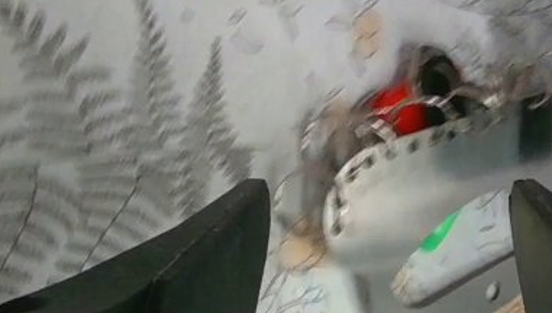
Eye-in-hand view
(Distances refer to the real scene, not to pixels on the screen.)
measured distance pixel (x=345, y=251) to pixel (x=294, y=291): 2.1 cm
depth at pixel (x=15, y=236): 17.3 cm
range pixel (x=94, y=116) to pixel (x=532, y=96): 17.5 cm
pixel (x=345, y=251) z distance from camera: 20.9 cm
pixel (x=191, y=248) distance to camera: 10.2 cm
